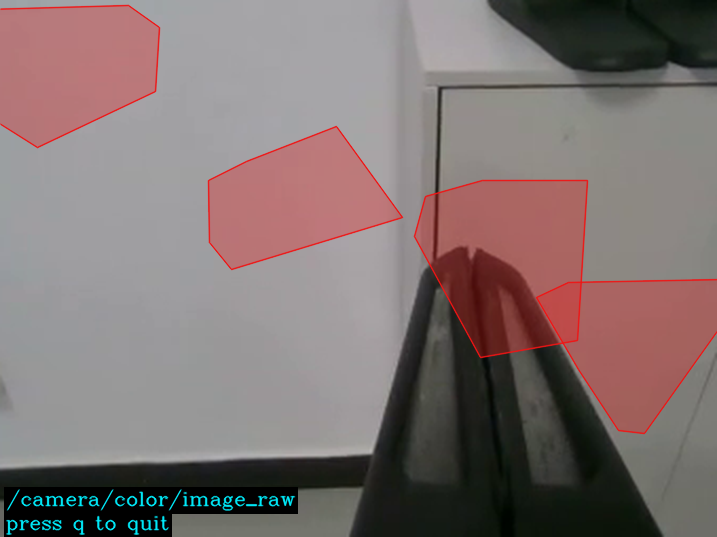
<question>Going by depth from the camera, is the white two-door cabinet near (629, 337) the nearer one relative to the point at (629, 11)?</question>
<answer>No</answer>
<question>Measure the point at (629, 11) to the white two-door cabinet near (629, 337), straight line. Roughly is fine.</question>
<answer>0.23 m</answer>
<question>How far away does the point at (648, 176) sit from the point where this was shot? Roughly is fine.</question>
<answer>0.42 m</answer>
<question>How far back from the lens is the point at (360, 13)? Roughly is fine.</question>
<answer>0.61 m</answer>
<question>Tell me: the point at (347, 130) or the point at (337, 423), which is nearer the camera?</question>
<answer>The point at (347, 130)</answer>
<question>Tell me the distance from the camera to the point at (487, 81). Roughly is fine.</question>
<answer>0.38 m</answer>
